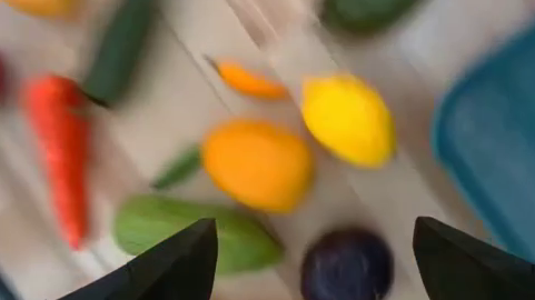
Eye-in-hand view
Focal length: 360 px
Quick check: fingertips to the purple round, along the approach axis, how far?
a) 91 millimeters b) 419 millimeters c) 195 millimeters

a

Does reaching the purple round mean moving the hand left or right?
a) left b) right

b

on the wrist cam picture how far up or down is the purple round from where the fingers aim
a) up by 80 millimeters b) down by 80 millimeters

b

